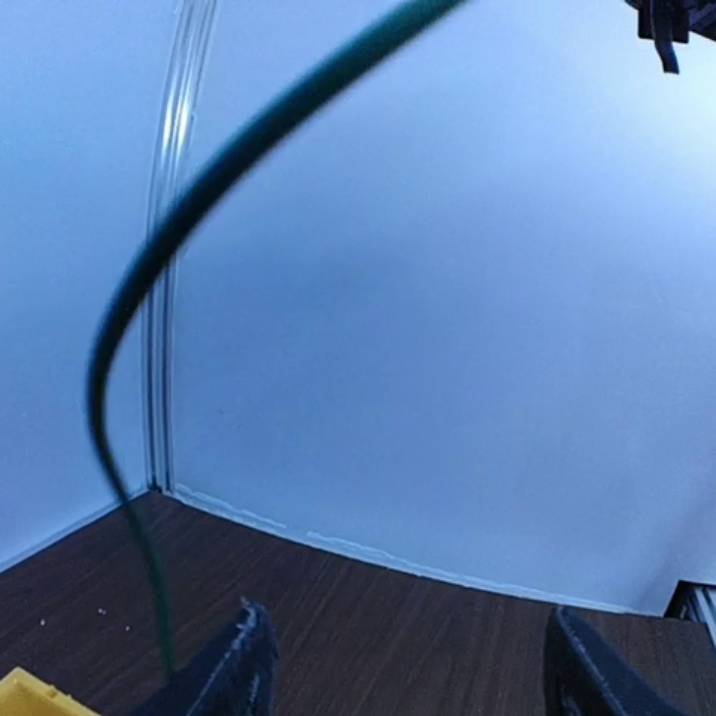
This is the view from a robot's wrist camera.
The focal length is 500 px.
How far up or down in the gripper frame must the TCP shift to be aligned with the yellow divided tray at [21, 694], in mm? down by 164 mm
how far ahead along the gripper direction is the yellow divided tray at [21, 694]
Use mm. 34 mm
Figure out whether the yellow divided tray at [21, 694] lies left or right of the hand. left
